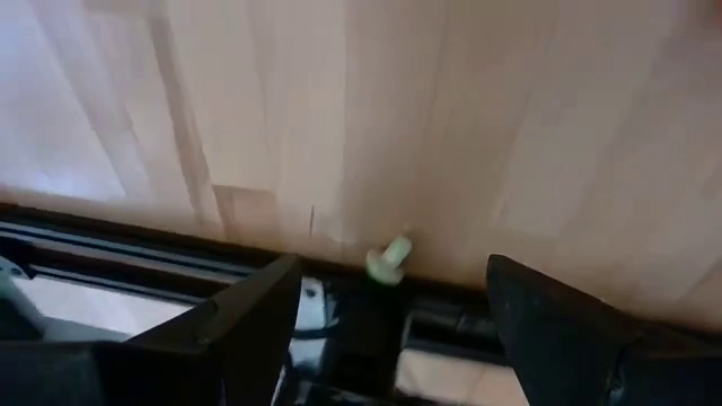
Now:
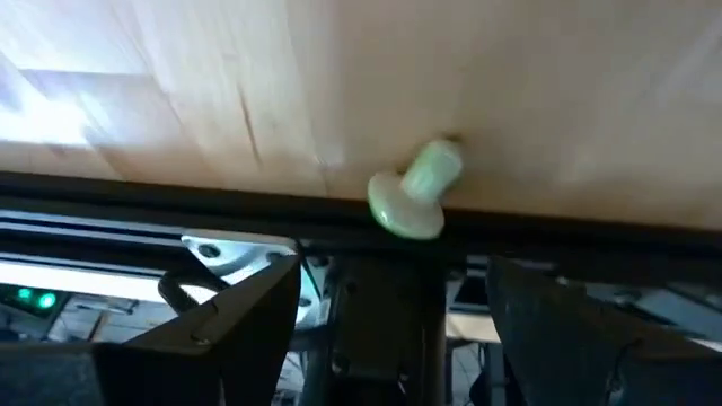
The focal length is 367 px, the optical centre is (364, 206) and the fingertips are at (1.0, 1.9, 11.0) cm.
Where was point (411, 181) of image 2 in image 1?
[387, 254]
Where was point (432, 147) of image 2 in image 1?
[399, 238]
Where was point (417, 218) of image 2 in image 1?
[389, 273]
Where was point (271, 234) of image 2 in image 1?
[309, 277]
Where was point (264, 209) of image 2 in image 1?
[308, 265]
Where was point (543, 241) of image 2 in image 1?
[454, 299]
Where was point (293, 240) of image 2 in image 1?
[321, 281]
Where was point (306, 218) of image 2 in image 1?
[331, 272]
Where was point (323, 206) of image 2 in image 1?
[340, 266]
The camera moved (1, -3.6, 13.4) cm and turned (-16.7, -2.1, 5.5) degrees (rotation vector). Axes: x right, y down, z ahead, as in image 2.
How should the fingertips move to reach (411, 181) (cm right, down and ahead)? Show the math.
Match in image 1: (387, 254)
Lens distortion: small
With the camera's turn undone = (387, 254) rotated by (16.7, 2.1, -5.5) degrees = (400, 143)
Parallax in y = 143 - 181 = -38 px
Pixels from centre = 143 - 206 = -63 px
Depth = (focal length * move down - pixels from centre * move ahead) / parallax = (367 * (-3.6) - (-63) * 13.4) / (-38) = (-1321.2 - (-844.2)) / (-38) = -477 / (-38) = 12.6 cm
Right of the camera = (x - centre x) * depth / focal length = (411 - 364) * 12.6 / 367 = 1.6 cm
Down from the camera = (y - centre y) * depth / focal length = (181 - 206) * 12.6 / 367 = -0.9 cm
Offset = (right, down, depth) - fingertips = (1.6, -0.9, 12.6) - (1.0, 1.9, 11.0) = (0.6, -2.8, 1.6) cm
Between the fingers? no
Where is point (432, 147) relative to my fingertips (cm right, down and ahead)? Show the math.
Match in image 1: (399, 238)
Lens distortion: small
With the camera's turn undone = (399, 238) rotated by (16.7, 2.1, -5.5) degrees = (411, 126)
Parallax in x = 411 - 432 = -21 px
Pixels from centre = 411 - 364 = 47 px
Depth = (focal length * move right - pixels from centre * move ahead) / parallax = (367 * 1 - 47 * 13.4) / (-21) = (367 - 629.8) / (-21) = -262.8 / (-21) = 12.5 cm
Right of the camera = (x - centre x) * depth / focal length = (432 - 364) * 12.5 / 367 = 2.3 cm
Down from the camera = (y - centre y) * depth / focal length = (147 - 206) * 12.5 / 367 = -2.0 cm
Offset = (right, down, depth) - fingertips = (2.3, -2.0, 12.5) - (1.0, 1.9, 11.0) = (1.3, -3.9, 1.5) cm
Between the fingers? no
